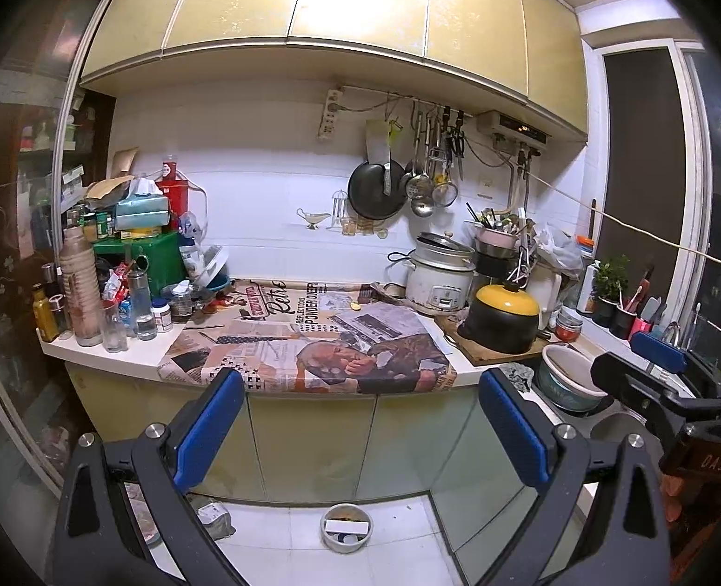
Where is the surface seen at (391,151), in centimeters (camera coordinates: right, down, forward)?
(11.7, -53.8, 99.2)

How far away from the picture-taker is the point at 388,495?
1000 mm

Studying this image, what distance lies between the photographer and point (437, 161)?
101.0 centimetres

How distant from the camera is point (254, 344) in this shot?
753 mm

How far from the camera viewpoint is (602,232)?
0.935 metres

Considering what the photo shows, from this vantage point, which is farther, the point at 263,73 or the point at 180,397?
the point at 263,73

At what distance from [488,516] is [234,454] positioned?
0.846m

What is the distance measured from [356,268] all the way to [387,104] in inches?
26.98

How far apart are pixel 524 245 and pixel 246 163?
3.815 feet

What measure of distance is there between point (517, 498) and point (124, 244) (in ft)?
4.579

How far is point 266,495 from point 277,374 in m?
0.653

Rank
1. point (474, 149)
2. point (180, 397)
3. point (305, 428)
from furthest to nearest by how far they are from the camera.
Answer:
point (474, 149) → point (305, 428) → point (180, 397)

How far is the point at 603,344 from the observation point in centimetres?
82.1

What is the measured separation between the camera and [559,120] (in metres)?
0.770

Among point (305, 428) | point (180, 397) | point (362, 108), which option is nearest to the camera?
point (180, 397)

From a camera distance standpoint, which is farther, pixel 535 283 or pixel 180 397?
pixel 535 283

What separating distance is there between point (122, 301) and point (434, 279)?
1.023 m

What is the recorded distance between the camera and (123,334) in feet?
1.940

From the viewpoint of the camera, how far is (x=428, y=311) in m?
1.046

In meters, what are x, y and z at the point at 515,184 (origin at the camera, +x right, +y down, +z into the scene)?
(0.721, -0.506, 1.129)

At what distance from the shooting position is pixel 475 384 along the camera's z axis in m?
0.778

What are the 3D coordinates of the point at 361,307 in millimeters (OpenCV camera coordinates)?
(3, 55, 1071)

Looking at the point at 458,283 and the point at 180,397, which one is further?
the point at 458,283
